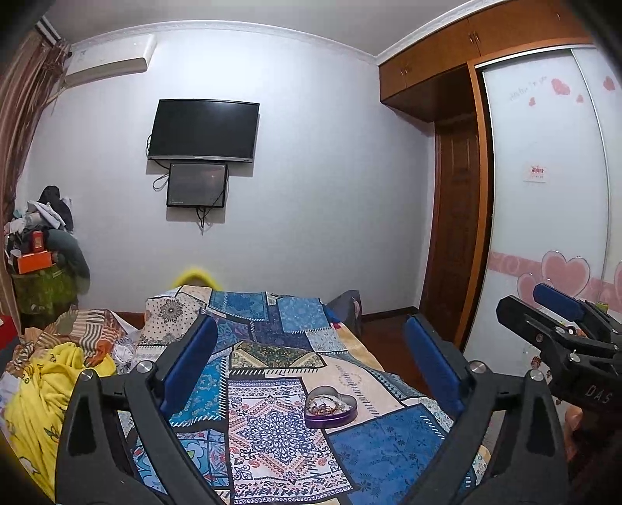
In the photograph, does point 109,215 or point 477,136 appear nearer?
point 109,215

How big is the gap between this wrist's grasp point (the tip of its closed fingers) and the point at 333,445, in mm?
340

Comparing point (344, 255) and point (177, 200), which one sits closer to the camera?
point (177, 200)

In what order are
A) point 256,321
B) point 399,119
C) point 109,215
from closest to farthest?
1. point 256,321
2. point 109,215
3. point 399,119

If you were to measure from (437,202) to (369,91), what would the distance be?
123.4 cm

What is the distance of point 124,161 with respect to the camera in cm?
119.2

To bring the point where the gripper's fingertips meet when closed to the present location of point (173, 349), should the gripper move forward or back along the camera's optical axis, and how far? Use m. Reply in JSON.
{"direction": "back", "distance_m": 0.048}

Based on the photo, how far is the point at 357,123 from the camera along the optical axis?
1.77 m

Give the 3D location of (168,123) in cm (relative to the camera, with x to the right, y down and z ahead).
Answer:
(-93.9, -83.8, 120.6)

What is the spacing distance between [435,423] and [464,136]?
7.385 feet

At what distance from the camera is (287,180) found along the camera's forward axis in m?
1.66

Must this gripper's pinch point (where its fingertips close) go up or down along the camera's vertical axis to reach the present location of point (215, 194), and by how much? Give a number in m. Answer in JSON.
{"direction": "up", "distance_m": 0.392}

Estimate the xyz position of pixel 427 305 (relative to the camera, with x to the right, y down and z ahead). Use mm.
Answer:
(1171, 559, 2162)

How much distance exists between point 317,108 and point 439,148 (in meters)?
1.28

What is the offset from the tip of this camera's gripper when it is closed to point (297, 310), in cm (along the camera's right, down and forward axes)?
(-5.7, 22.3, 87.0)

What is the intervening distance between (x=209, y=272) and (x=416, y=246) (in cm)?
189.7

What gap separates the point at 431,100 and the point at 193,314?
2213mm

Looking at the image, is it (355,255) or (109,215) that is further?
(355,255)

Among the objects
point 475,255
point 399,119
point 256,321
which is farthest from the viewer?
point 399,119

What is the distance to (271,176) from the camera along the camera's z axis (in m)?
1.61

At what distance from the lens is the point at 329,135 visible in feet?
5.59

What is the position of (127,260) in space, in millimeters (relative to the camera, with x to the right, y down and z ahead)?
(-1291, 68, 1312)

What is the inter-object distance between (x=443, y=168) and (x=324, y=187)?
1243 mm

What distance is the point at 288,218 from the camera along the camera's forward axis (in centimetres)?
170.8

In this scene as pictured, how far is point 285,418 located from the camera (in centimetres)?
37.3

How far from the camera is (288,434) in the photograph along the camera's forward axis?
330mm

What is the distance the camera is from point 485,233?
102.3 cm
